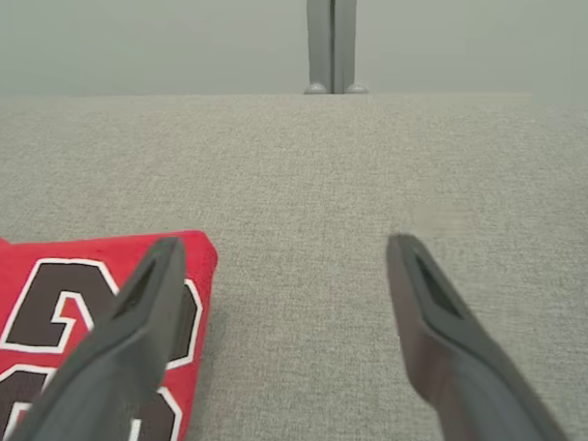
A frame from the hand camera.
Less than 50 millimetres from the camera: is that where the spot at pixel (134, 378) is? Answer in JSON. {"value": false}
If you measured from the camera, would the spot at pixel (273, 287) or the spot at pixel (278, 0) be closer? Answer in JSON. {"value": "spot at pixel (273, 287)"}
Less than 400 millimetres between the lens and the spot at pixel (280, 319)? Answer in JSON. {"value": true}
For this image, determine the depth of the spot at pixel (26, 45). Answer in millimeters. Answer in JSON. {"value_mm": 869}
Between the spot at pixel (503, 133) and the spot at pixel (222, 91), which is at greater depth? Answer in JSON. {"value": "spot at pixel (222, 91)"}
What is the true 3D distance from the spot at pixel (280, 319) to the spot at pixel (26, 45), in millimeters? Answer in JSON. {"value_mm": 851}
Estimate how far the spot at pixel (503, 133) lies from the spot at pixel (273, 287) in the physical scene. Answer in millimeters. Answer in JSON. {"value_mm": 238}
